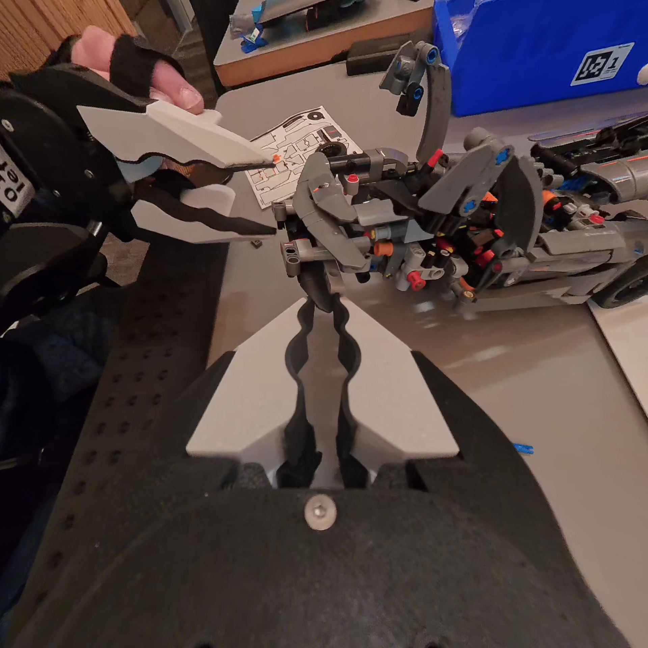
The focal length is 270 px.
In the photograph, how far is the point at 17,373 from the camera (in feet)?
1.023

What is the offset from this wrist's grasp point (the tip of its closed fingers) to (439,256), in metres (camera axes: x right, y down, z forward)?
(0.065, -0.023, 0.000)

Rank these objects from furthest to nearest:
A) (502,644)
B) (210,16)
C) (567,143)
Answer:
1. (210,16)
2. (567,143)
3. (502,644)

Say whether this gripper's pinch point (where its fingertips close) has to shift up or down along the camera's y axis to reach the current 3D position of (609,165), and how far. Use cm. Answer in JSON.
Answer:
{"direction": "up", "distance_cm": 7.1}

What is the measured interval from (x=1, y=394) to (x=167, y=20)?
4437 mm

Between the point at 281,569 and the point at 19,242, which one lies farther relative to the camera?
the point at 19,242

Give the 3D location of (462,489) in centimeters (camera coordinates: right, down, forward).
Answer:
(2.9, 3.4, 5.6)

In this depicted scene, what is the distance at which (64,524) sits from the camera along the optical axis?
198mm

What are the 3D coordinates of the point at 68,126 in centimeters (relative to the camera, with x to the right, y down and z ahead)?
(-14.3, -11.1, 15.2)

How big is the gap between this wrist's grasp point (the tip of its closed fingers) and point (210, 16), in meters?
1.232

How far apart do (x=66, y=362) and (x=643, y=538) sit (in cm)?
59.6

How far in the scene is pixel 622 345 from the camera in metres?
0.194

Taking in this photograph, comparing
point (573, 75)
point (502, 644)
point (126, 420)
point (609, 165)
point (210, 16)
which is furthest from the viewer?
point (210, 16)

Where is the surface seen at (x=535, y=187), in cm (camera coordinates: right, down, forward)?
(9.5, -6.2, 12.3)

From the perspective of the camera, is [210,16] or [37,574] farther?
[210,16]

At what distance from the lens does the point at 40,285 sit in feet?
0.762

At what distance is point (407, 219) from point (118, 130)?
0.162m

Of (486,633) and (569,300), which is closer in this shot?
(486,633)

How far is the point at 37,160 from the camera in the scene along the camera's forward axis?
0.171 metres

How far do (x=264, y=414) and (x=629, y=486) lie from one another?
0.231m

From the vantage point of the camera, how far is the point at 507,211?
5.36 inches

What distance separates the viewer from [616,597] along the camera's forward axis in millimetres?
145

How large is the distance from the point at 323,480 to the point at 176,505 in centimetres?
16.5

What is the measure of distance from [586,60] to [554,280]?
0.304 metres

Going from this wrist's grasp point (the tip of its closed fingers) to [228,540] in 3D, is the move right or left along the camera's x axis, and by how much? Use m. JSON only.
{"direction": "left", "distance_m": 0.017}

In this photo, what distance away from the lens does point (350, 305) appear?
0.120 meters

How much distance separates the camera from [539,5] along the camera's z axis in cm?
24.8
